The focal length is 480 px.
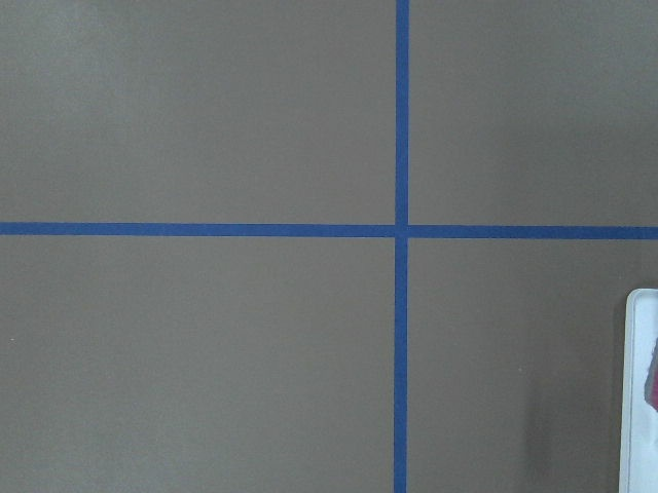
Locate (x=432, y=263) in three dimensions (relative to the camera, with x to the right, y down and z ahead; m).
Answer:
(0.080, 0.011, 0.372)

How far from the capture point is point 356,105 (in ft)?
1.231

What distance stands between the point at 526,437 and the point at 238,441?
0.224 metres

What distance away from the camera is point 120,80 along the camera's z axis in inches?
14.95

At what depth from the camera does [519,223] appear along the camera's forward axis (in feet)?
1.217

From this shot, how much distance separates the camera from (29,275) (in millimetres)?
380

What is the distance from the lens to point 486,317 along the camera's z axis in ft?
1.216

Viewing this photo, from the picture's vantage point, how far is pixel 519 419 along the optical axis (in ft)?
1.212

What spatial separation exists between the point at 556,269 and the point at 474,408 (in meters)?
0.125

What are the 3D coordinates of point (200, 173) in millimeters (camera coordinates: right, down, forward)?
(-101, -60, 377)

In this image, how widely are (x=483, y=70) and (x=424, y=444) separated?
11.61 inches

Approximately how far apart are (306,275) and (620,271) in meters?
0.243

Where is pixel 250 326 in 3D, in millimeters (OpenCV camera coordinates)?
(-62, 60, 375)

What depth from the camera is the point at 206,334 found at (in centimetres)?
37.6

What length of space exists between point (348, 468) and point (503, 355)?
0.149 meters

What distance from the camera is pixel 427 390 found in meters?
0.371

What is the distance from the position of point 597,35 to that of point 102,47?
1.282ft

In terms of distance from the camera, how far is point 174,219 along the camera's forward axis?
1.239 ft
